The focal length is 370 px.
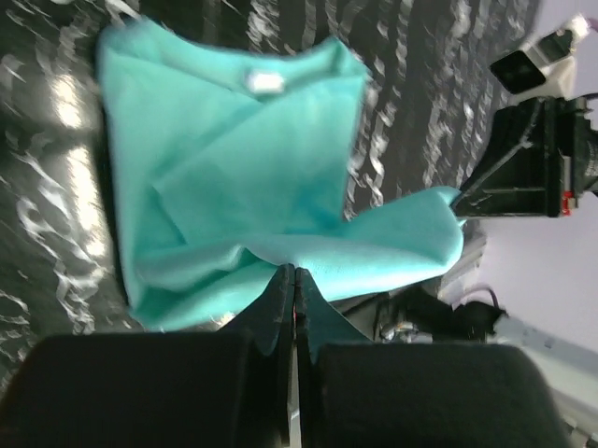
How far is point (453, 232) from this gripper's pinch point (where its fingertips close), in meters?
0.15

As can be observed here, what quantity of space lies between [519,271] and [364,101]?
621 mm

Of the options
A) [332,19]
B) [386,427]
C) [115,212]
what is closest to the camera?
[386,427]

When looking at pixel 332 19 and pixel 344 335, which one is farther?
pixel 332 19

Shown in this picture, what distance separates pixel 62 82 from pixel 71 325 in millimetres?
162

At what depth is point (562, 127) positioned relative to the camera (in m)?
0.30

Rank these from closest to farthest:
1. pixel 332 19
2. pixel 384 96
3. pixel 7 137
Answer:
pixel 7 137 → pixel 332 19 → pixel 384 96

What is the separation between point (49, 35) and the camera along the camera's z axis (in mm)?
192

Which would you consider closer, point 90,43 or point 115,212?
point 90,43

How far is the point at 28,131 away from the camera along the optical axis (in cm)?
20.0

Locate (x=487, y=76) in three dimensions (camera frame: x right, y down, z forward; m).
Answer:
(0.285, -0.231, 0.551)

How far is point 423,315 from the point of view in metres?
0.60

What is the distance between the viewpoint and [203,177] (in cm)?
28.2

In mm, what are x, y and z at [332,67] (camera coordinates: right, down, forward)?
(29, -145, 329)

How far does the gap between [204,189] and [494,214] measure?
9.57 inches

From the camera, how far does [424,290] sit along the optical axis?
25.30 inches

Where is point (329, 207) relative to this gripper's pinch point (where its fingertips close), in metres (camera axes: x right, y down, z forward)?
(0.032, -0.040, 0.229)

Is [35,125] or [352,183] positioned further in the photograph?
[352,183]

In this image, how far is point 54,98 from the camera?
0.20 meters

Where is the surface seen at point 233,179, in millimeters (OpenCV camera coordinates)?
(-55, -39, 300)

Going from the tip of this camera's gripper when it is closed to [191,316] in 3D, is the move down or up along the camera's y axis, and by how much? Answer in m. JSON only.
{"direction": "down", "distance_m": 0.044}

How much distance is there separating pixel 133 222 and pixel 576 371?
53.0 cm

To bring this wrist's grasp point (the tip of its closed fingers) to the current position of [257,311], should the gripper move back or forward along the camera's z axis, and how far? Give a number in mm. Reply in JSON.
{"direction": "back", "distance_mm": 55}

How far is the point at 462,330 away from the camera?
55.2cm

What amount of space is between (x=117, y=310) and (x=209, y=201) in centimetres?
10.9

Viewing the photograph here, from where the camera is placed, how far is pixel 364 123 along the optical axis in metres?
0.39
